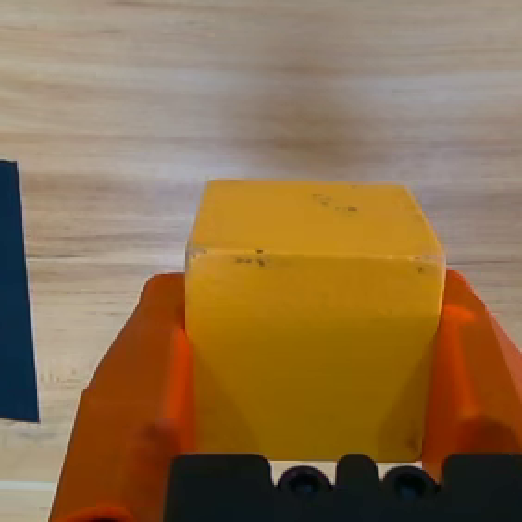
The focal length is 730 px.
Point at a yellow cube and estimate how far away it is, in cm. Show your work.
Pixel: (313, 276)
Endpoints: (186, 317), (436, 324)
Span in the image = √((436 - 186)² + (324 - 317)²) = 250 px
Real span ≈ 4.1 cm
Depth = focal length × real span / span in the image = 730 × 4.1 / 250 = 12.0 cm
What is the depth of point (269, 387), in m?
0.122
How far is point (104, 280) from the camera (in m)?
0.262
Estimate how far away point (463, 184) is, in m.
0.248
